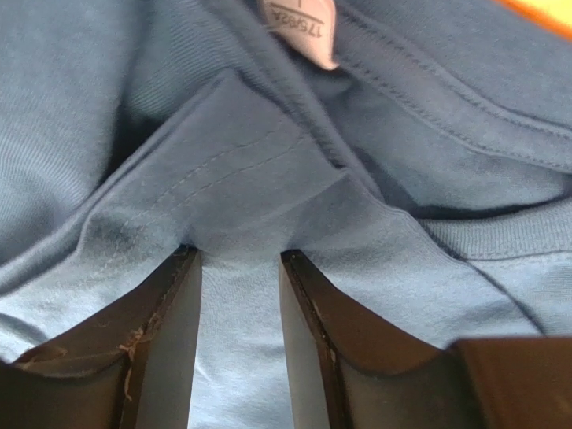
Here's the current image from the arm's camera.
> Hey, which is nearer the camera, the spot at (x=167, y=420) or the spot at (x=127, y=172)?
The spot at (x=167, y=420)
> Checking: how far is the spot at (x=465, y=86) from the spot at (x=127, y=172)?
~85 mm
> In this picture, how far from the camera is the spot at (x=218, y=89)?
~114 mm
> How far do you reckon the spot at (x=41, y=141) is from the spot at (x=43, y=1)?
~35 mm
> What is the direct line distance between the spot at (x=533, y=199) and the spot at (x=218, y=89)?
~90 mm
